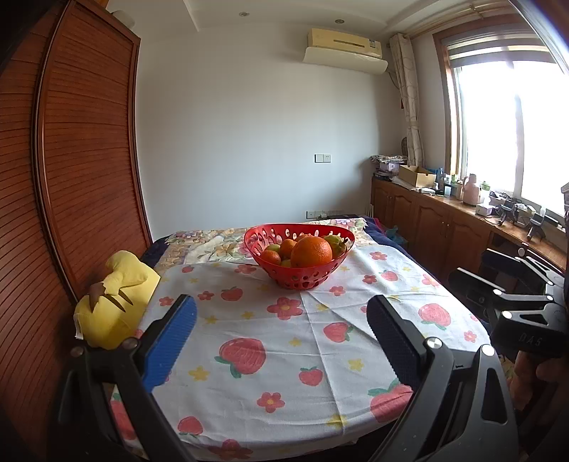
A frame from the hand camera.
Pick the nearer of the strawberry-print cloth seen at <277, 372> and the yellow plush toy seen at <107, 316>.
The strawberry-print cloth.

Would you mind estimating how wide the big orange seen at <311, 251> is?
77 mm.

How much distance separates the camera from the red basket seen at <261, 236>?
552 mm.

